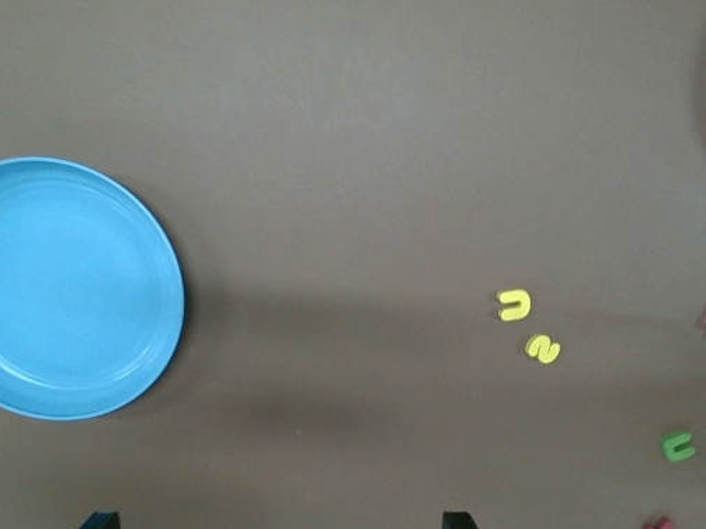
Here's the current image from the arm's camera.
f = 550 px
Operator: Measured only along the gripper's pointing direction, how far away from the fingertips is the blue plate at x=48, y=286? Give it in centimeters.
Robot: 26.0 centimeters.
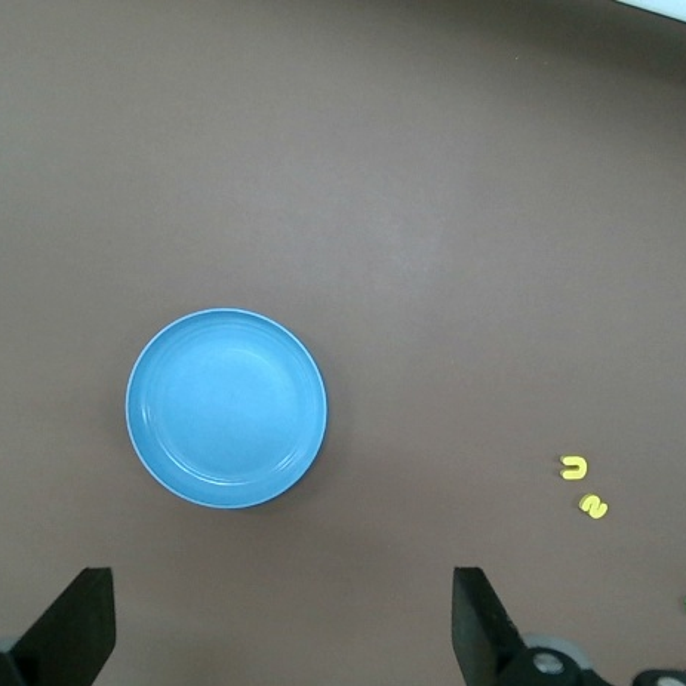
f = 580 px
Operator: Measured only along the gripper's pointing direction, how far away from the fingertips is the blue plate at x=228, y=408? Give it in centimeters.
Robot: 41.8 centimeters.
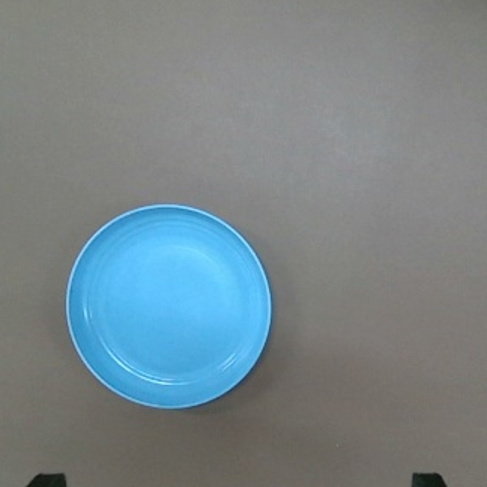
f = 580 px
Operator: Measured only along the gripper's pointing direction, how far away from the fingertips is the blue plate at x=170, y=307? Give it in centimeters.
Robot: 41.6 centimeters.
